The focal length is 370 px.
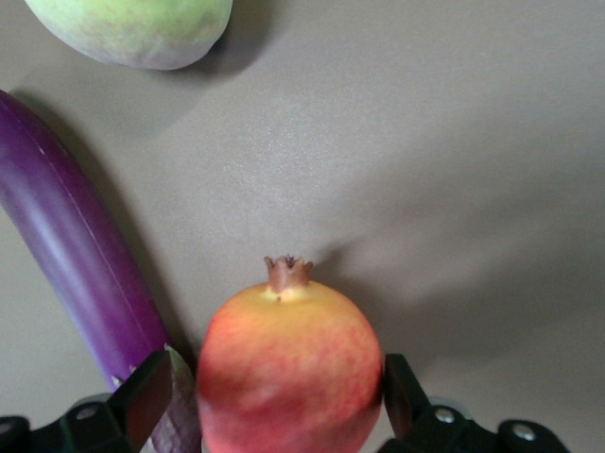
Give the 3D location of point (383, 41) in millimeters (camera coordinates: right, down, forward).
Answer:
(35, -83, 161)

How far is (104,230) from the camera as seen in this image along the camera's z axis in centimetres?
18.3

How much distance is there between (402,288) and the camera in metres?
0.173

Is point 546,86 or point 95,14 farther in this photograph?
point 546,86

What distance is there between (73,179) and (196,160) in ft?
0.202

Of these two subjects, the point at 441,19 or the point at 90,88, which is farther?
the point at 90,88

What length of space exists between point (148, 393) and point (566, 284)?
0.173 metres

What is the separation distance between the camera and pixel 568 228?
0.501ft

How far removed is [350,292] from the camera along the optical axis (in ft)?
0.586

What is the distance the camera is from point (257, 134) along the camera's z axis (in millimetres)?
180

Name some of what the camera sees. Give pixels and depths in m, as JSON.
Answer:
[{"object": "fruit", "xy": [283, 373], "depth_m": 0.123}, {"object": "eggplant", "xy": [72, 254], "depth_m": 0.175}]

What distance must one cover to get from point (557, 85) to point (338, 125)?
0.297 feet

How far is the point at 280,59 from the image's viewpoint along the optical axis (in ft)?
0.566

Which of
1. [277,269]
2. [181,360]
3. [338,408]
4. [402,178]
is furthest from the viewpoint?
[181,360]

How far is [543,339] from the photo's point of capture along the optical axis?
160mm

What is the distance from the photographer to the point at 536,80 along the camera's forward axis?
14.9 cm

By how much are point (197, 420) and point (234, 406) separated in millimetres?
81

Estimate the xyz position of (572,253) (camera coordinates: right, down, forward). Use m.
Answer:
(0.113, 0.011, 0.154)
